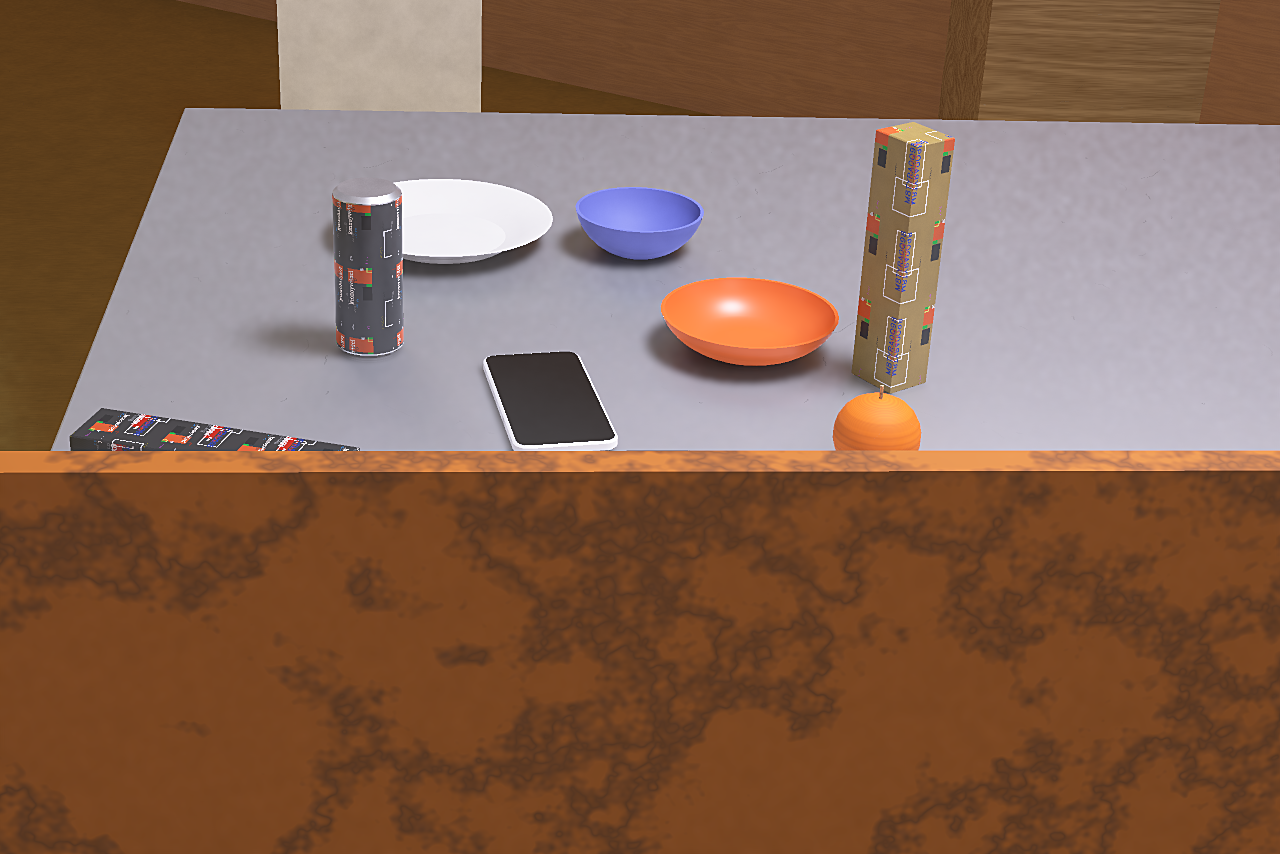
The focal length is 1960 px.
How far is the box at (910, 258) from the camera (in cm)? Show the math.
Actual span ~ 5.7 cm
Edges: (864, 253), (939, 262)
Span in the image = sqrt((939 - 864)**2 + (262 - 253)**2) = 76 px
Distance = focal length * actual span / span in the image = 1960 * 5.7 / 76 = 147.0 cm
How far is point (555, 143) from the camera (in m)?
2.036
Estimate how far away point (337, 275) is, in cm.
152.5
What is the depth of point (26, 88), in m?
4.671
